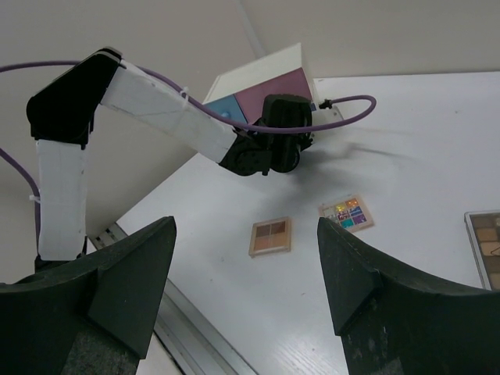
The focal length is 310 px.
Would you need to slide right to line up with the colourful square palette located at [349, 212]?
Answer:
yes
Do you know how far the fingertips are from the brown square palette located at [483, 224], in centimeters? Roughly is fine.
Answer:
The distance separating the brown square palette located at [483, 224] from the fingertips is 36 cm.
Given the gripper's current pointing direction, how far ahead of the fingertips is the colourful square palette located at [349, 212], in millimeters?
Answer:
Along the tool axis, the colourful square palette located at [349, 212] sits beyond the tool tip by 196 mm.
